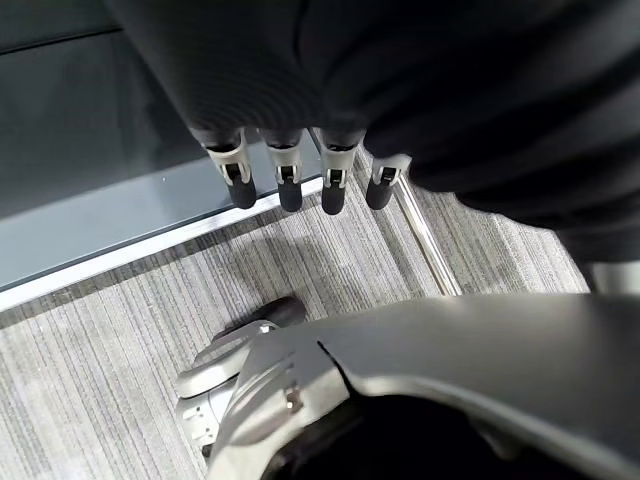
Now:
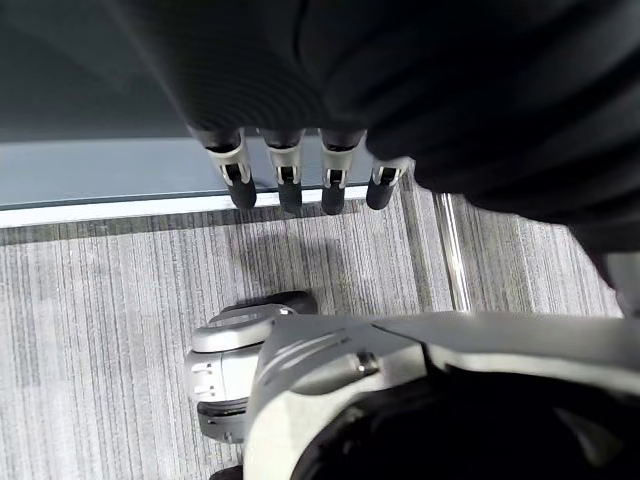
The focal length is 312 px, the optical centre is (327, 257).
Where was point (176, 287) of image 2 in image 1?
[159, 331]
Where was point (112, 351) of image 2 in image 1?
[113, 413]
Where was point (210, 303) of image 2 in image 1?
[198, 336]
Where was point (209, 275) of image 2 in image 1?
[189, 309]
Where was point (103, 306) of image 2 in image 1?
[91, 372]
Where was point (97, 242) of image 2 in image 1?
[65, 310]
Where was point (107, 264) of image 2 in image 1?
[82, 329]
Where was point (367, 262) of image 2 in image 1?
[340, 248]
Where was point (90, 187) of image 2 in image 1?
[36, 258]
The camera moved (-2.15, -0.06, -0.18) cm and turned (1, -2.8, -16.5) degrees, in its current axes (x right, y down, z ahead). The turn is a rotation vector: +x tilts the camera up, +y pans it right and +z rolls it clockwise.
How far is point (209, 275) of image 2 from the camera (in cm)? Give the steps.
In image 1: (189, 309)
Lens distortion: small
With the camera's turn undone = (189, 309) rotated by (-1, 2.8, 16.5) degrees = (197, 275)
Shift in x = 197 - 209 = -12 px
Pixels from centre = 197 - 327 = -130 px
Depth = (focal length * move right - pixels from centre * move ahead) / shift = (312 * (-2.15) - (-130) * (-0.18)) / (-12) = (-670.8 - 23.4) / (-12) = -694.2 / (-12) = 57.9 cm
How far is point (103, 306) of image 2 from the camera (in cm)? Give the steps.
In image 1: (91, 372)
Lens distortion: small
With the camera's turn undone = (91, 372) rotated by (-1, 2.8, 16.5) degrees = (90, 306)
Shift in x = 90 - 103 = -13 px
Pixels from centre = 90 - 327 = -237 px
Depth = (focal length * move right - pixels from centre * move ahead) / shift = (312 * (-2.15) - (-237) * (-0.18)) / (-13) = (-670.8 - 42.66) / (-13) = -713.46 / (-13) = 54.9 cm
